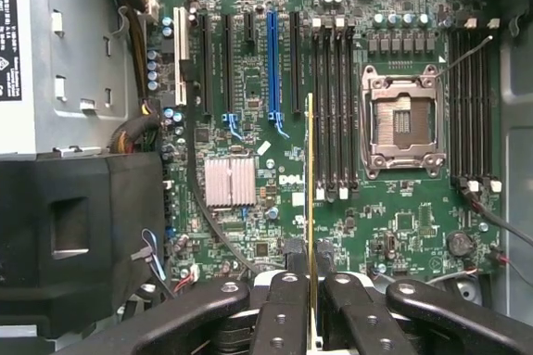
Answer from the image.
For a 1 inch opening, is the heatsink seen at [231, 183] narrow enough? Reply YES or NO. NO
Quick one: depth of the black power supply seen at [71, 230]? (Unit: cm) 20.7 centimetres
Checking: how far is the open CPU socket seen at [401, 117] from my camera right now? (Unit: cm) 33.5 centimetres
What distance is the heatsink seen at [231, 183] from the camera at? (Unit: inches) 13.1 inches
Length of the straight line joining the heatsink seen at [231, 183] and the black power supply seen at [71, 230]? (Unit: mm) 146 millimetres
